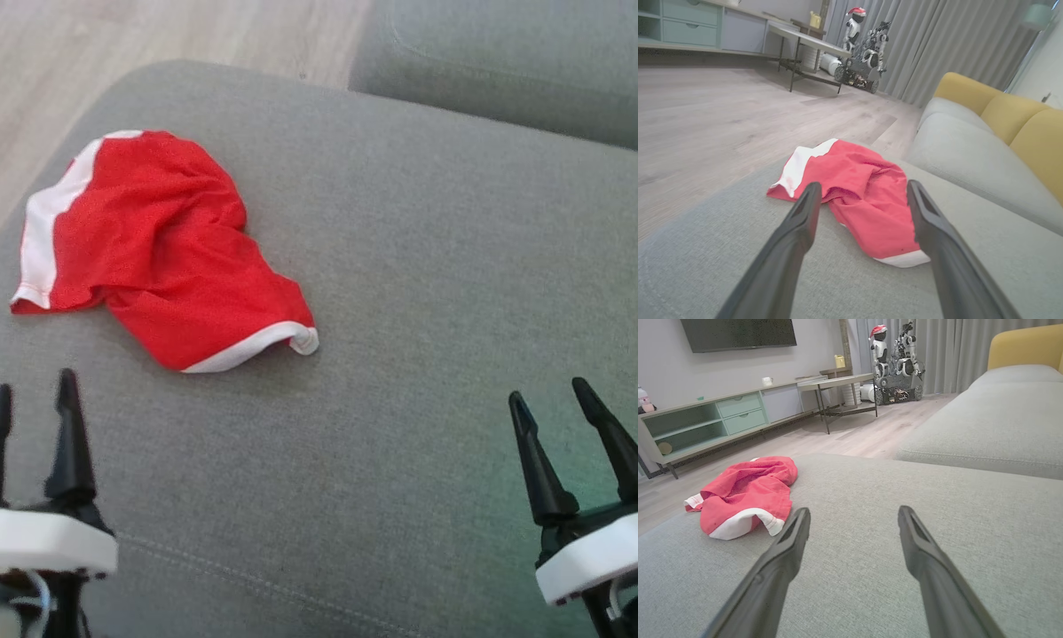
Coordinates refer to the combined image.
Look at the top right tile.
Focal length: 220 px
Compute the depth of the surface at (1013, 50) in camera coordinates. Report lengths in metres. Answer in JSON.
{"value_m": 3.00}
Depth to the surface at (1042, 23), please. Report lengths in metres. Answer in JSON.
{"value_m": 2.50}
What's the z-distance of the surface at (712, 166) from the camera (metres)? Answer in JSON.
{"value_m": 0.88}
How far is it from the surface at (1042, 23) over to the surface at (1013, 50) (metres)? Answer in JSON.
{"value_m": 0.51}
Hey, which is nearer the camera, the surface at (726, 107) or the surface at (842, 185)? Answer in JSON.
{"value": "surface at (842, 185)"}
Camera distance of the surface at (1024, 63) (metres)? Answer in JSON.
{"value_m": 2.88}
